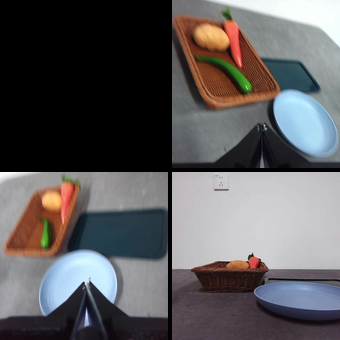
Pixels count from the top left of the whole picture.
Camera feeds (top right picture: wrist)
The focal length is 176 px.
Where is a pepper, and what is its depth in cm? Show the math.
Pixel: (236, 75)
Opposite edges: (206, 56), (251, 90)
Apparent size = √((251 - 206)² + (90 - 56)²) = 56 px
True size ≈ 14.0 cm
Distance from the camera = focal length · true size / apparent size = 176 · 14.0 / 56 = 44.0 cm
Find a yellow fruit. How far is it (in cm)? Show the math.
Pixel: (211, 37)
Opposite edges: (208, 49), (214, 25)
Apparent size = √((214 - 208)² + (49 - 25)²) = 25 px
True size ≈ 6.8 cm
Distance from the camera = focal length · true size / apparent size = 176 · 6.8 / 25 = 47.9 cm
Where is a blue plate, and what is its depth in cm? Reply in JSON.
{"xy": [305, 124], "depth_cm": 48.6}
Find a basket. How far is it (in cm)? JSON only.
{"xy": [218, 101], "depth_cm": 32.1}
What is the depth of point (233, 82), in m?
0.436
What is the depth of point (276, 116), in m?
0.448
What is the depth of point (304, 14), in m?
1.002
